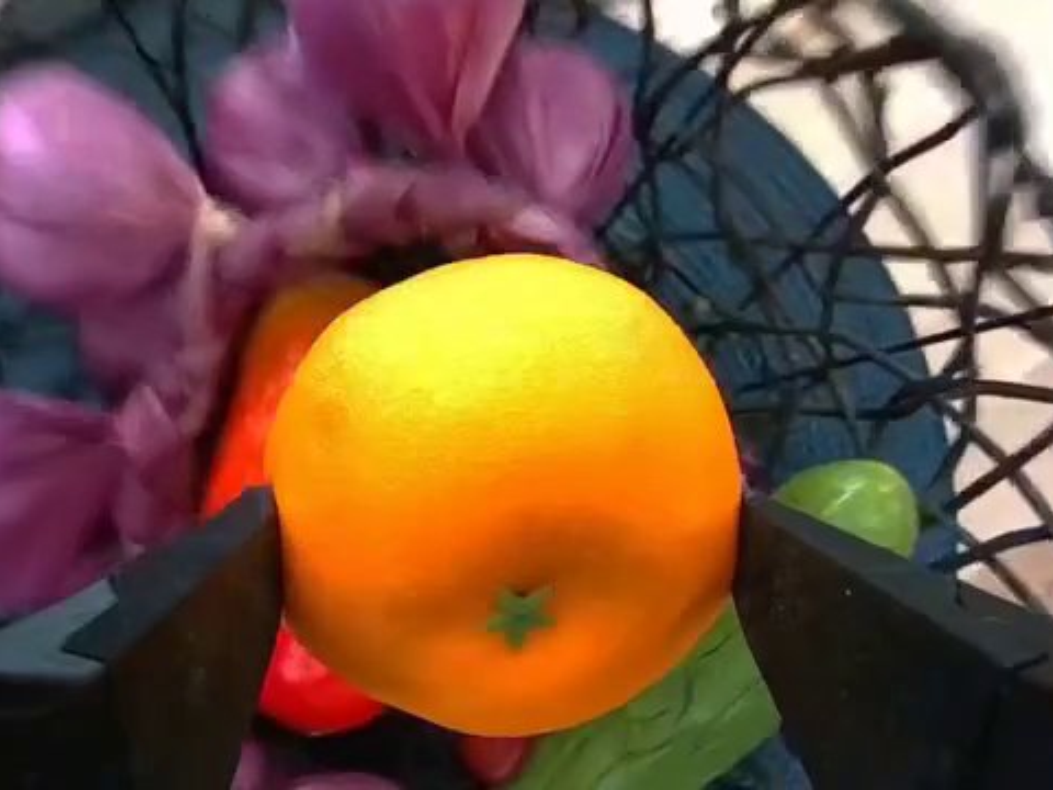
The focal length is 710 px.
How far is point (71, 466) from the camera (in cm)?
15.5
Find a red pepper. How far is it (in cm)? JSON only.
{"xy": [312, 703], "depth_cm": 15.9}
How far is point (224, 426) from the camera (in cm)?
15.8
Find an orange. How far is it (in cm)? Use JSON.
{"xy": [503, 464], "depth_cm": 8.7}
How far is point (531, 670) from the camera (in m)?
0.10
